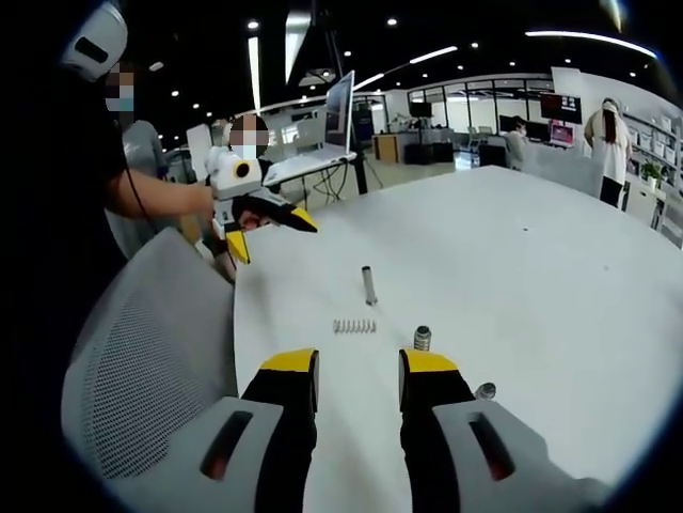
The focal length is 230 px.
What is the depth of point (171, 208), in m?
0.303
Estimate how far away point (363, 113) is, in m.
5.289
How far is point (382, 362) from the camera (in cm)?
21.9
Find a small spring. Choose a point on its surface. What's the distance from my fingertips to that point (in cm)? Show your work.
Where the fingertips would meet: pixel (358, 354), depth ≈ 12.5 cm
Small spring: pixel (339, 325), depth ≈ 27.6 cm
Ahead = object depth − fingertip depth = 27.6 − 12.5 = 15.1 cm
Right of the fingertips ≈ -2.0 cm
Down from the fingertips ≈ 3.3 cm
Total distance = √(ahead² + right² + down²) = √(15.1² + (-2.0)² + 3.3²) = 15.6 cm
